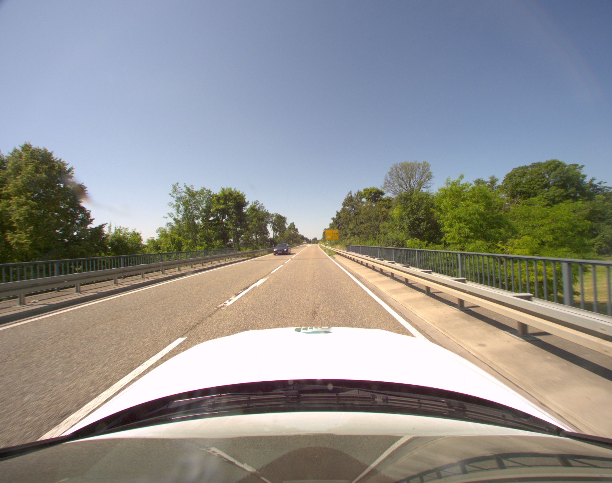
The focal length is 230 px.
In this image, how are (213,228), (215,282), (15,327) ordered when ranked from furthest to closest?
1. (213,228)
2. (215,282)
3. (15,327)

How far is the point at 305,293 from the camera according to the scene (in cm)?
653

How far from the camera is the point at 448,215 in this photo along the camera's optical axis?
22.6 meters

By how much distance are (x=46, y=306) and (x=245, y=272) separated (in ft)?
22.6

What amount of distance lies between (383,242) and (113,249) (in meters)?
25.2

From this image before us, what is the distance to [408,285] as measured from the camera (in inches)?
271

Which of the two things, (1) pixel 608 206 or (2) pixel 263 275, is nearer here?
(2) pixel 263 275

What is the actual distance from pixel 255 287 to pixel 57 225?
1811cm

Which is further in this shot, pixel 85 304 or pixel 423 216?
pixel 423 216

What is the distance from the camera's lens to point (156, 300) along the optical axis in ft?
19.9

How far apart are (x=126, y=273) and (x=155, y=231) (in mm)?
23884

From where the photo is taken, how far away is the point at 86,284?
844 centimetres

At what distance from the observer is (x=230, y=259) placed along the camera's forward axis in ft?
67.9

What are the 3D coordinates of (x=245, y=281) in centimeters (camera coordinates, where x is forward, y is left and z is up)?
(880, 250, -157)

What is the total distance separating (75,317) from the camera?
15.6 ft

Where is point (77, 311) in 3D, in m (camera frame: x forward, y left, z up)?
(5.20, 5.28, -1.61)

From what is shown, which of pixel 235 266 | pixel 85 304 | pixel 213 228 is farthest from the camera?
pixel 213 228

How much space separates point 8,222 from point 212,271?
45.7ft

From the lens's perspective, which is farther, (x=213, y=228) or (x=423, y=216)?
(x=213, y=228)

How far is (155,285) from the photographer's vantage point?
28.1 ft

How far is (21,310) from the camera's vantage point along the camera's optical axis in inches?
202

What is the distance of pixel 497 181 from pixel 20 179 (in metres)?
100

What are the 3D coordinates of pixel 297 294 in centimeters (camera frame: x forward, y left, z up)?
(655, 36, -155)
